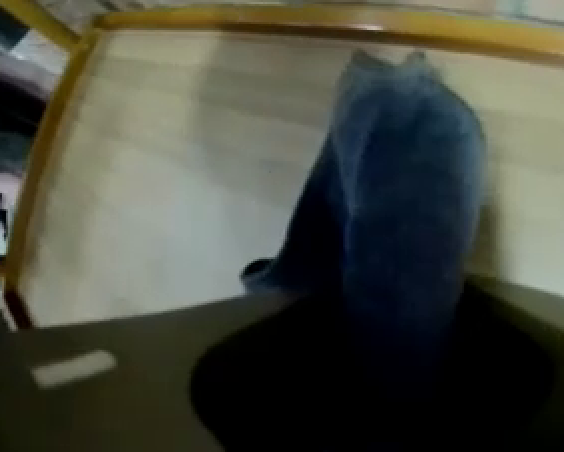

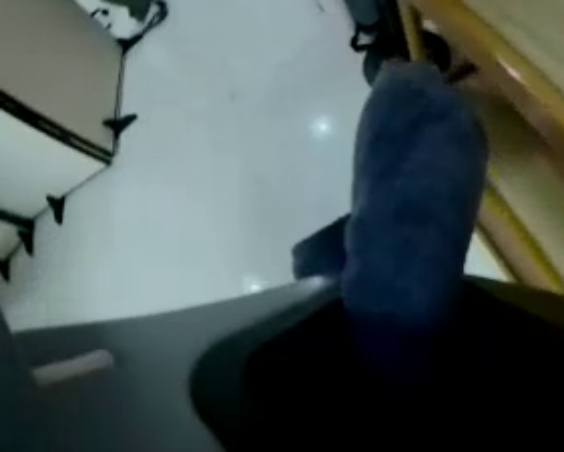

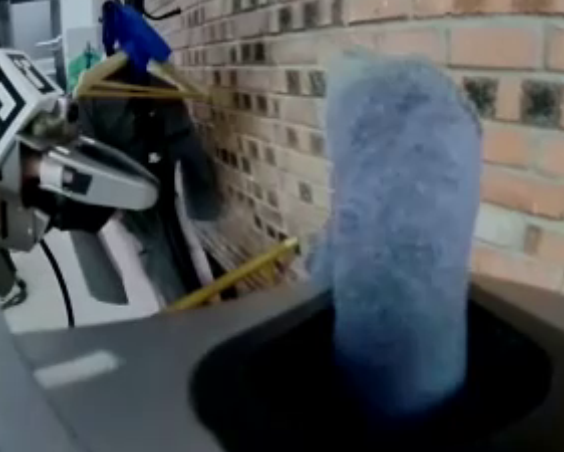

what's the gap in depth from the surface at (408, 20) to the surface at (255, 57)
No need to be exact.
It's 320 millimeters deeper.
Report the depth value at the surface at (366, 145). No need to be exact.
The camera is 85 millimeters from the surface at (366, 145).
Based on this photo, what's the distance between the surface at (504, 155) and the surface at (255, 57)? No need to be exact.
roughly 558 millimeters
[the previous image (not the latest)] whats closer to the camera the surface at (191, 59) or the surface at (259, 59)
The surface at (259, 59) is nearer.
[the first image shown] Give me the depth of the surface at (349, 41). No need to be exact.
Somewhere near 123 millimeters.
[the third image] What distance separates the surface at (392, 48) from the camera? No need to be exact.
I'd estimate 343 millimeters.
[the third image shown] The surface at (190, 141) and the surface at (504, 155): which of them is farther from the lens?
The surface at (190, 141) is more distant.
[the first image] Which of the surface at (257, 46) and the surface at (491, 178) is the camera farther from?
I think the surface at (257, 46).
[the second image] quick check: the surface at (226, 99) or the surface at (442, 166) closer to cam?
It's the surface at (442, 166).
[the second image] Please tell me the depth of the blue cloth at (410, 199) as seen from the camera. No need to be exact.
I'd say 71 millimeters.
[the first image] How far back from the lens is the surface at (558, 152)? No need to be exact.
Depth: 75 millimeters.
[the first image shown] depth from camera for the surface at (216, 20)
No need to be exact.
165 millimeters.
